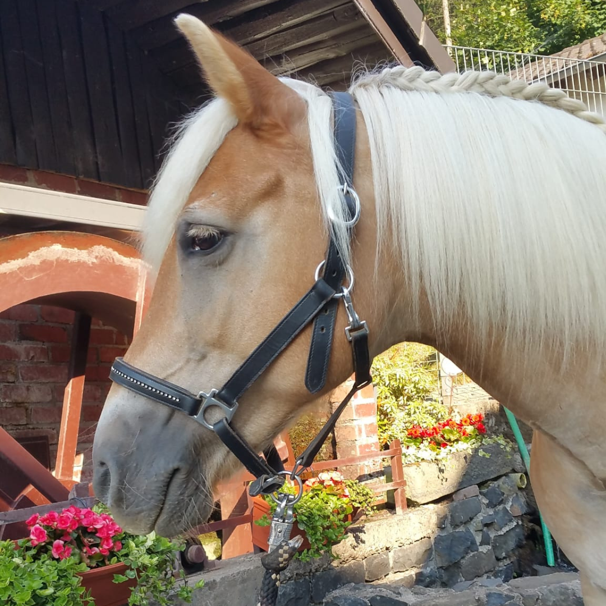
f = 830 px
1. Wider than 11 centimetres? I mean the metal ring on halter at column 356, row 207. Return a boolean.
false
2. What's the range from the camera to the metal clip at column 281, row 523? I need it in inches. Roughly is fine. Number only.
43
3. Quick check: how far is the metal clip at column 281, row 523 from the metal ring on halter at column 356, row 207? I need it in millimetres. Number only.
424
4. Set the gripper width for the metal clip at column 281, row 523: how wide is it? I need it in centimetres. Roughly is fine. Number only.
3
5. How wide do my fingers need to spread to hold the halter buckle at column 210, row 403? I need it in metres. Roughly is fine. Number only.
0.05
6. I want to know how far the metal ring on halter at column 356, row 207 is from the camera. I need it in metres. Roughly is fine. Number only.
1.01
